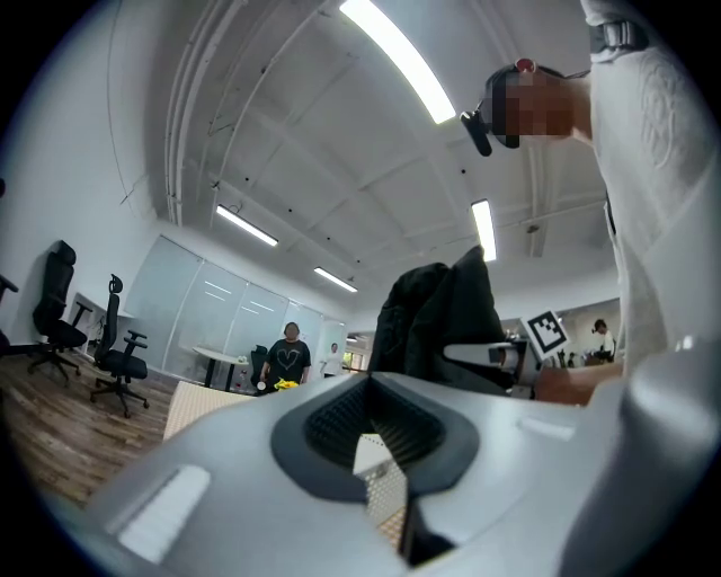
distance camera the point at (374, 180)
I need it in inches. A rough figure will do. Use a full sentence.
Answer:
Along the camera's viewing axis, the point at (374, 180) is 99 in out.
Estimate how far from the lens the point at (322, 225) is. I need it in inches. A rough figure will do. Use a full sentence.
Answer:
From where the picture was taken, the point at (322, 225) is about 140 in away.
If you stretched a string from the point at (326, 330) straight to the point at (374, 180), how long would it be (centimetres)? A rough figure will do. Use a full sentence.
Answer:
In the real scene, the point at (326, 330) and the point at (374, 180) are separated by 387 cm, point to point.
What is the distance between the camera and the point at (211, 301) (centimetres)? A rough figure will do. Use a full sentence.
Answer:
Looking through the camera, the point at (211, 301) is about 269 cm away.
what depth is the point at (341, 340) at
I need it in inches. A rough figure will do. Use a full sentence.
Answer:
The camera sees the point at (341, 340) at a depth of 197 in.
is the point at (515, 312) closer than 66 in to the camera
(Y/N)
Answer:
N
